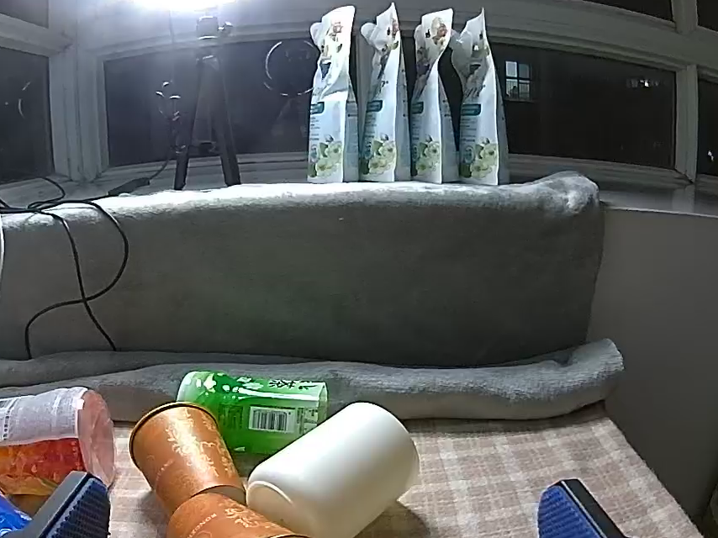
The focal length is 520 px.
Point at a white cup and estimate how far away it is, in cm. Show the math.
Position in the image: (356, 463)
Edges: (300, 436), (372, 520)
Apparent span = sqrt((372 - 300)^2 + (520 - 436)^2) = 111 px
Physical span: about 6.9 cm
Distance from the camera = focal length * physical span / apparent span = 520 * 6.9 / 111 = 32.3 cm
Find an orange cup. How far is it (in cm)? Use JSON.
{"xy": [179, 452], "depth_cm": 33.0}
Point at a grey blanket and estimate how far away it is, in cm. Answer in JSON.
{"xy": [557, 383], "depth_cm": 43.2}
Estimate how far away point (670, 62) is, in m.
1.026
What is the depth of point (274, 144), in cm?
122.4
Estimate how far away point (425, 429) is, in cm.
44.7
